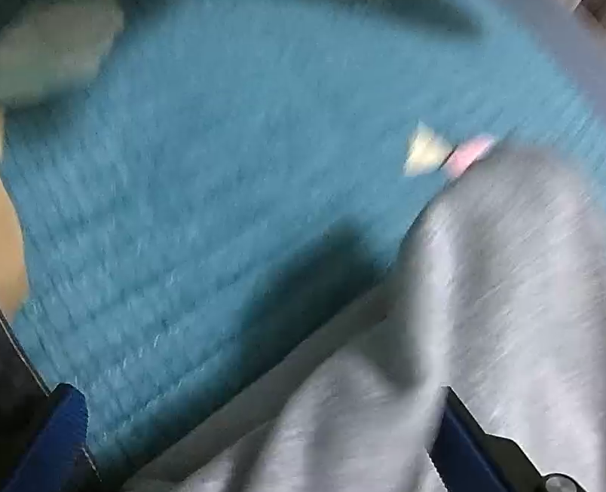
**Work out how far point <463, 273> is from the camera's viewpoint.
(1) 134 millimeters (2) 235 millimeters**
1

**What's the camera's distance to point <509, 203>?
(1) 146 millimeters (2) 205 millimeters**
1

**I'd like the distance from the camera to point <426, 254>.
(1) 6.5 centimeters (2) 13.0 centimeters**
2

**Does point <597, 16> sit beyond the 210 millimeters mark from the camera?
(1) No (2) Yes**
2

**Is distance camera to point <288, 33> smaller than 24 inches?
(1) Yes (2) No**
1

